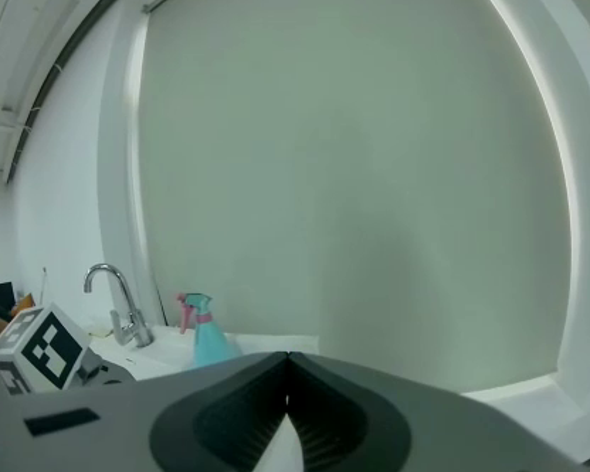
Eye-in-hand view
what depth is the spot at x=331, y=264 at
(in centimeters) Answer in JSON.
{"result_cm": 58.6}

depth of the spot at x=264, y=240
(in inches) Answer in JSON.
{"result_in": 25.3}

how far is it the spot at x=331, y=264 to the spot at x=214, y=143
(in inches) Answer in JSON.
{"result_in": 21.5}

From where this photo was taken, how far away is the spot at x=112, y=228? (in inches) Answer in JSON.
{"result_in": 26.9}

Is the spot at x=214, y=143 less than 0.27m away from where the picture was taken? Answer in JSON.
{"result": false}

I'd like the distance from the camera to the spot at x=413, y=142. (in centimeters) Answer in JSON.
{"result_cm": 49.5}

